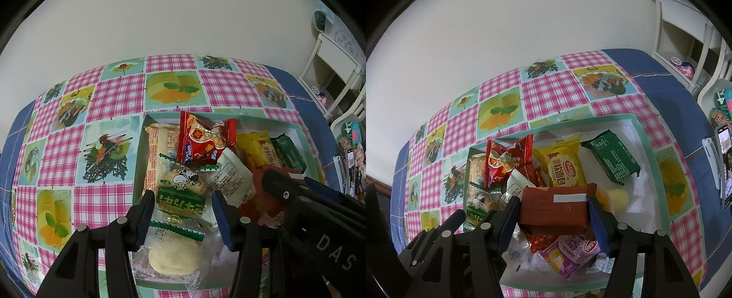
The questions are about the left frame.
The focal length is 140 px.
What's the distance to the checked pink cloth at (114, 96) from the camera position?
0.247m
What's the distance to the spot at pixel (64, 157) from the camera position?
0.195m
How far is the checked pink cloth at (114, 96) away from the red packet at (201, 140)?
0.212m
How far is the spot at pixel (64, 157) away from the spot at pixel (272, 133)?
0.390m
